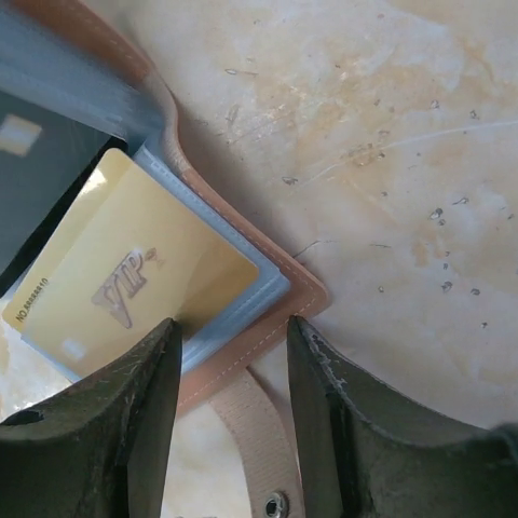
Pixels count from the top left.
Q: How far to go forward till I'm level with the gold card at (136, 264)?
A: 0.6 inches
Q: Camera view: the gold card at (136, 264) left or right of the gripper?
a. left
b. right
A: a
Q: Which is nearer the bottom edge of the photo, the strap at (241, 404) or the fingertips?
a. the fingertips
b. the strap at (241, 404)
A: b
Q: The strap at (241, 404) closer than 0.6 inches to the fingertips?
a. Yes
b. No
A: b
